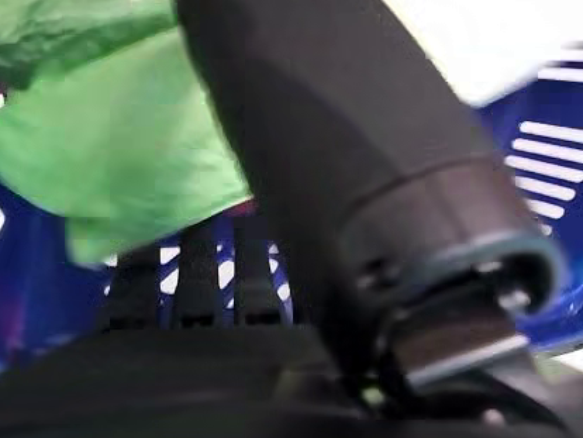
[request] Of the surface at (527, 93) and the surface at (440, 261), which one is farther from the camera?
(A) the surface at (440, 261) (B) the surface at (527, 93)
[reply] B
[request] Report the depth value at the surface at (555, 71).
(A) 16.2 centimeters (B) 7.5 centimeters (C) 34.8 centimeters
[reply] C
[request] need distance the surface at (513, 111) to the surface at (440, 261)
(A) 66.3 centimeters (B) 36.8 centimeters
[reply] B
